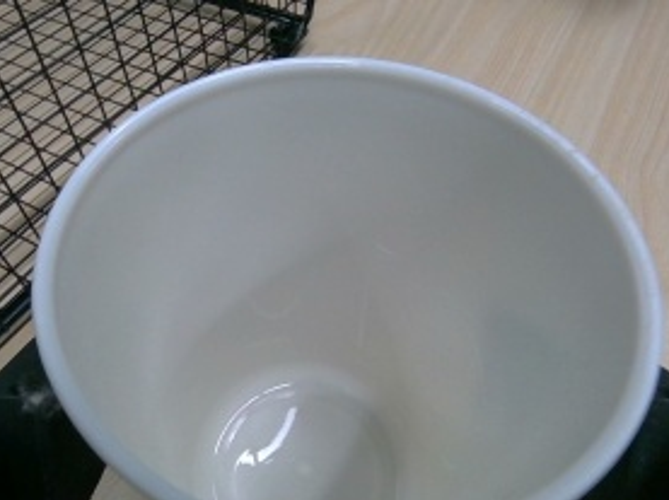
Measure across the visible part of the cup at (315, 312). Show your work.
Physical span ≈ 5.8 cm
Endpoints: (35, 312), (662, 312)
Apparent span = 662 - 35 = 627 px
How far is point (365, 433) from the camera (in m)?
0.130
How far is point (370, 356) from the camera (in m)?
0.120
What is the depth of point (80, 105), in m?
0.243
